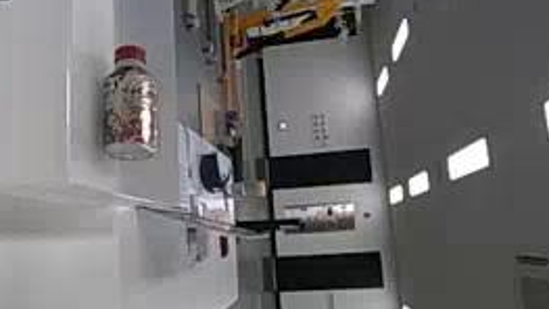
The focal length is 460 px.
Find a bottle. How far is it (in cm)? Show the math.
Location: (130, 84)
Opposite edges: (132, 46), (132, 159)
Size in the image = 159 − 46 = 113 px
Actual size ≈ 13.4 cm
Distance from the camera = focal length × actual size ÷ size in the image = 460 × 13.4 ÷ 113 = 54.5 cm
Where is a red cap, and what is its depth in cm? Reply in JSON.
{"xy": [130, 51], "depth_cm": 53.9}
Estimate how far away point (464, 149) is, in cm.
494.2
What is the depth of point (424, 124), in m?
6.473
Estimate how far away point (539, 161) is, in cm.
336.6
